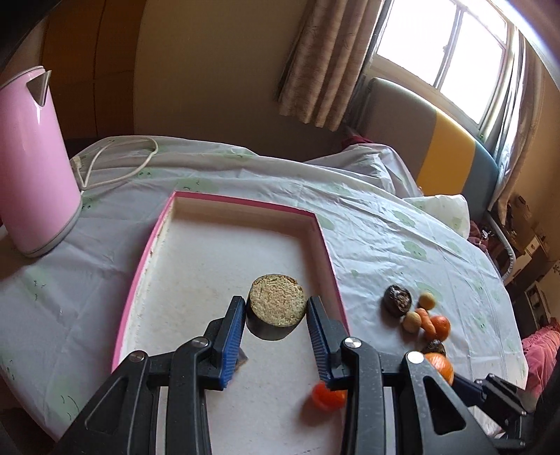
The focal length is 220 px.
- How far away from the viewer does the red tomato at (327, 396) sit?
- 13.5 cm
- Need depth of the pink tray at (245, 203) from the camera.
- 26.4 cm
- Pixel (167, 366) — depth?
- 6.6 cm
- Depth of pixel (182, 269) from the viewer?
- 20.7 cm
